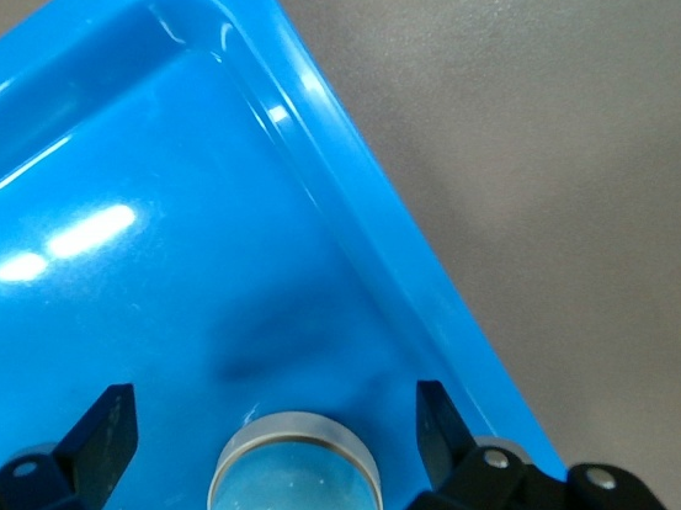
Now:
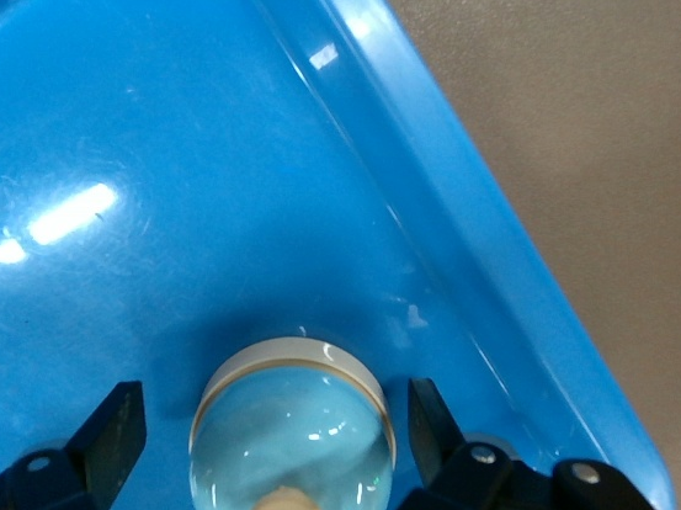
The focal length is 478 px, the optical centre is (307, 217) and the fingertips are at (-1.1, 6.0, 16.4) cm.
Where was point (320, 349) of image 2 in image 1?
[318, 424]
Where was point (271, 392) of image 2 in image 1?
[279, 465]
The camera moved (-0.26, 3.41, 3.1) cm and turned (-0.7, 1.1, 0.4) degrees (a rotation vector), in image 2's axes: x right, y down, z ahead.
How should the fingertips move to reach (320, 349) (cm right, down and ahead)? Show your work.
In image 1: (318, 424)
Lens distortion: small
Without the rotation = (318, 424) rotated by (0.7, -1.1, -0.4) degrees = (310, 417)
Disparity in y = 417 - 349 = 68 px
Pixels from centre = 417 - 217 = 200 px
Depth = (focal length * move down - pixels from centre * move ahead) / disparity = (478 * 3.41 - 200 * 3.1) / 68 = (1629.98 - 620) / 68 = 1009.98 / 68 = 14.9 cm
Right of the camera = (x - centre x) * depth / focal length = (320 - 307) * 14.9 / 478 = 0.4 cm
Down from the camera = (y - centre y) * depth / focal length = (349 - 217) * 14.9 / 478 = 4.1 cm
From the fingertips = (right, down, depth) - fingertips = (0.4, 4.1, 14.9) - (-1.1, 6.0, 16.4) = (1.5, -1.9, -1.5) cm
If I closed now, would that point be between the fingertips? no
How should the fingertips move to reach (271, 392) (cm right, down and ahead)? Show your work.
In image 1: (279, 465)
Lens distortion: small
Without the rotation = (279, 465) rotated by (0.7, -1.1, -0.4) degrees = (272, 458)
Disparity in y = 458 - 392 = 66 px
Pixels from centre = 458 - 217 = 241 px
Depth = (focal length * move down - pixels from centre * move ahead) / disparity = (478 * 3.41 - 241 * 3.1) / 66 = (1629.98 - 747.1) / 66 = 882.88 / 66 = 13.4 cm
Right of the camera = (x - centre x) * depth / focal length = (271 - 307) * 13.4 / 478 = -1.0 cm
Down from the camera = (y - centre y) * depth / focal length = (392 - 217) * 13.4 / 478 = 4.9 cm
From the fingertips = (right, down, depth) - fingertips = (-1.0, 4.9, 13.4) - (-1.1, 6.0, 16.4) = (0.1, -1.1, -3.0) cm
If I closed now, would that point be between the fingertips? maybe
